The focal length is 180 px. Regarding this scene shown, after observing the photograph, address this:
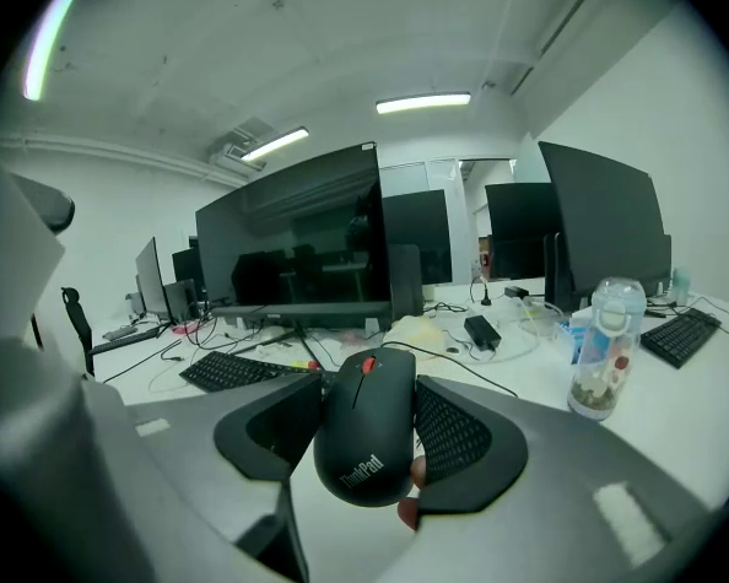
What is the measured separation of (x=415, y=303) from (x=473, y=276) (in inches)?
101.70

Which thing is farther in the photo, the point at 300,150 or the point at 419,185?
the point at 300,150

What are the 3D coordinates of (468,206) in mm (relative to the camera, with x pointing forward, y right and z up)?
(2482, 1600, 1314)

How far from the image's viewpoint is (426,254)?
668mm

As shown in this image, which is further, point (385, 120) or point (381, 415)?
point (385, 120)

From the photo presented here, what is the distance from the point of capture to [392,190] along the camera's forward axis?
8.464 feet

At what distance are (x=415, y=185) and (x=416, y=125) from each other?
105.1 centimetres

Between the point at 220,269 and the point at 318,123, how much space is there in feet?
11.826

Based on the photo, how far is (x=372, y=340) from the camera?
1.651ft

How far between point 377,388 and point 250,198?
1.691 feet

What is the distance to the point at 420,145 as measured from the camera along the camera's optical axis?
91.46 inches

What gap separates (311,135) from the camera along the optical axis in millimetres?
2661

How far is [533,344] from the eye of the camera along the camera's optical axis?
332mm

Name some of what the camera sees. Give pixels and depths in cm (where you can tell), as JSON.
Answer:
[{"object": "computer mouse", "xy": [367, 428], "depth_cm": 6.8}, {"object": "clear bottle", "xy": [601, 349]}]

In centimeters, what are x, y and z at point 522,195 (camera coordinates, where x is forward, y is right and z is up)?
(51.5, 58.9, 36.0)

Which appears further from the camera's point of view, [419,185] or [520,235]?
[419,185]

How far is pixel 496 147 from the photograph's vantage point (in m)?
2.024

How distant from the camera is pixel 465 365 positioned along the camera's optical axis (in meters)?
0.331
